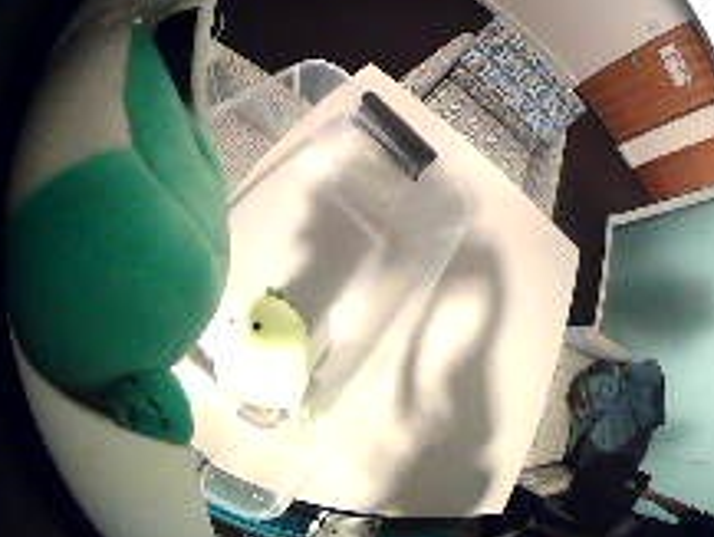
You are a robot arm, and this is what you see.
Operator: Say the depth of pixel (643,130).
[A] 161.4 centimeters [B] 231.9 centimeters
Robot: A
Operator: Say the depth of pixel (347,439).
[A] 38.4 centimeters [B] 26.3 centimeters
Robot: A
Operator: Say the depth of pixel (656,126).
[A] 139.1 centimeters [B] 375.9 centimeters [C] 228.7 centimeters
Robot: A
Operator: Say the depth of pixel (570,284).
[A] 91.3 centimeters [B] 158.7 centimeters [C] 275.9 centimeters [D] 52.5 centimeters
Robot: D
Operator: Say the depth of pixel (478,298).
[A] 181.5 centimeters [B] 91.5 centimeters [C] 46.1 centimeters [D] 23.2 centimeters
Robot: C
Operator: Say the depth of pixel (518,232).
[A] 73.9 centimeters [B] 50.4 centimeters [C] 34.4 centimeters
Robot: B
